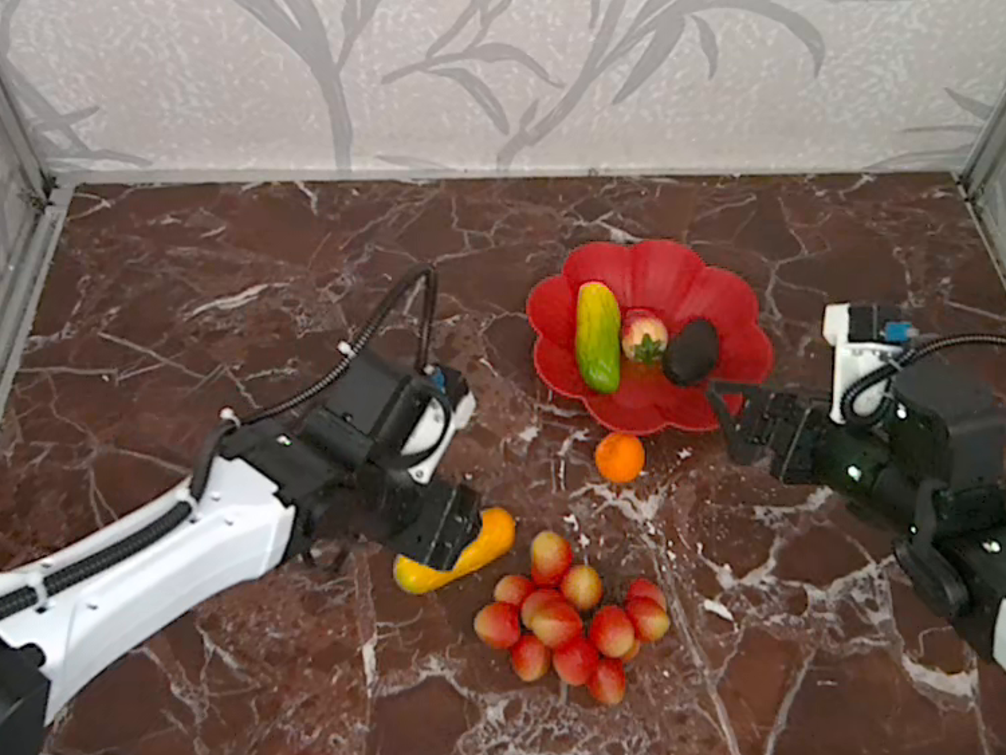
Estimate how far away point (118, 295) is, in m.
1.130
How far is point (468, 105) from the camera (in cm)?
120.1
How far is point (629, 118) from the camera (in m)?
1.225
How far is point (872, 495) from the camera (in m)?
0.698
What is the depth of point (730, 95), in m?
1.199
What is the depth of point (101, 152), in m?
1.248
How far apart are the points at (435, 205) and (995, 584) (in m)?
0.771
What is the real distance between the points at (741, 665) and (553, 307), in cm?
39.5
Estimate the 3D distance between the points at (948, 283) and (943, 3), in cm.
31.7
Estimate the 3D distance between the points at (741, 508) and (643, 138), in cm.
49.4
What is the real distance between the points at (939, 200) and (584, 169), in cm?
44.2
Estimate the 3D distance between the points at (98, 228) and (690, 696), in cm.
83.7
